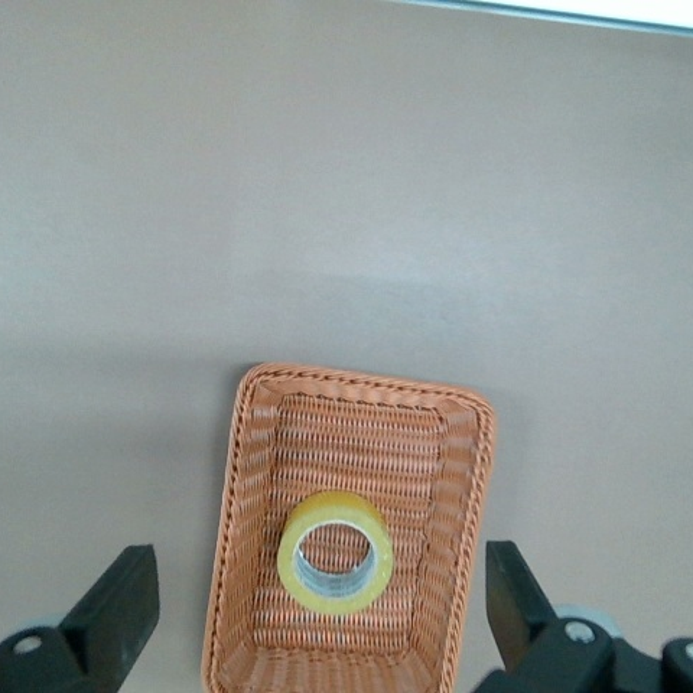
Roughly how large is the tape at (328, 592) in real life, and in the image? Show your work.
Physical size ≈ 12.1 cm
Edge pixels: (335, 491), (335, 614)
Apparent size = 614 − 491 = 123 px
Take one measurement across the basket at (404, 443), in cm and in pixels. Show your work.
Physical size ≈ 24.5 cm
Edge pixels: (219, 524), (472, 557)
Apparent size = √((472 − 219)² + (557 − 524)²) = 255 px
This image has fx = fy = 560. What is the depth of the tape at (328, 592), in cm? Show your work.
Depth = focal length × physical size ÷ apparent size = 560 × 12.1 ÷ 123 = 55.1 cm
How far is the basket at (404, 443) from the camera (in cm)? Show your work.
Depth = focal length × physical size ÷ apparent size = 560 × 24.5 ÷ 255 = 53.8 cm
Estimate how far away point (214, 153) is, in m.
0.56
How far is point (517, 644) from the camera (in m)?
0.12
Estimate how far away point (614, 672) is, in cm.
9.6
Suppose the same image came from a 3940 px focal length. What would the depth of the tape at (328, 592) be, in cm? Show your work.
Depth = focal length × physical size ÷ apparent size = 3940 × 12.1 ÷ 123 = 387.6 cm
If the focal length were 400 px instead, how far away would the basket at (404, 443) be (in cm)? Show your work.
Depth = focal length × physical size ÷ apparent size = 400 × 24.5 ÷ 255 = 38.4 cm
